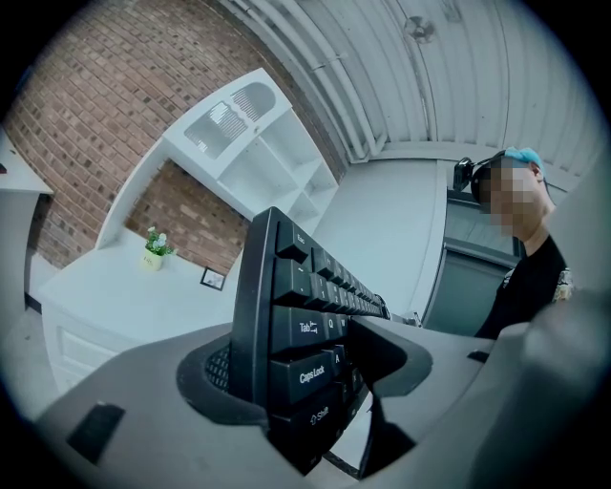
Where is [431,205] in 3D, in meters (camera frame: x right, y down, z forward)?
(1.060, -0.334, 0.960)

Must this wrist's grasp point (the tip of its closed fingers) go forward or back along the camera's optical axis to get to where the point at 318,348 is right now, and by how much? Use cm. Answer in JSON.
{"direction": "back", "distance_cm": 3.5}

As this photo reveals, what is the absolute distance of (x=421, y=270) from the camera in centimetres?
82.7

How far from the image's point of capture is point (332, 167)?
4.930 feet

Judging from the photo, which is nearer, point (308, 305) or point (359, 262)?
point (308, 305)

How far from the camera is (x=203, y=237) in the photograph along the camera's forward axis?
82.3cm

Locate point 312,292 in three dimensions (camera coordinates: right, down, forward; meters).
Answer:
(0.005, 0.028, 0.082)

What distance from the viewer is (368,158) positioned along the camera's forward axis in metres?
1.364

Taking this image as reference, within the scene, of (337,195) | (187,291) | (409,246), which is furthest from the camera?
(337,195)

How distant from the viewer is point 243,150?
757 mm

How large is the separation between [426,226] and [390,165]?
2.869 ft

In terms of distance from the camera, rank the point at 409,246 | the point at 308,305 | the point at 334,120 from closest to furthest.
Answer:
the point at 308,305
the point at 409,246
the point at 334,120

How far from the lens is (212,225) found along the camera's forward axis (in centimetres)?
84.7

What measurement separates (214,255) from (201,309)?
36.8 centimetres

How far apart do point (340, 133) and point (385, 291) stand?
5.061 feet

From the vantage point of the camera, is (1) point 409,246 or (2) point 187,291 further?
(1) point 409,246

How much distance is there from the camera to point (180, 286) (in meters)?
0.655

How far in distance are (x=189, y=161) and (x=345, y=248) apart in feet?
3.939

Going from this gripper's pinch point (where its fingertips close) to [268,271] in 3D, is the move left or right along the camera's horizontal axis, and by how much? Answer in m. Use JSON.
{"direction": "left", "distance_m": 0.028}

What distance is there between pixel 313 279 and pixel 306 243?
26 mm

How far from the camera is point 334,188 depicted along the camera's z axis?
1.162 m

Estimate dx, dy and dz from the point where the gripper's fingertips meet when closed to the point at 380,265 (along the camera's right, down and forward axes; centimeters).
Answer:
(56.2, 9.5, 89.9)

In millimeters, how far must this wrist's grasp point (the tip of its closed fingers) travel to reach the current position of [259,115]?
904

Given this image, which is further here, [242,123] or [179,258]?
[179,258]

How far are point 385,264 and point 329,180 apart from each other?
792 millimetres

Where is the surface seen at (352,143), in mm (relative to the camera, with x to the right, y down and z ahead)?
(489, -1042, 1254)

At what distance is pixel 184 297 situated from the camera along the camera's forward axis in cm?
65.9
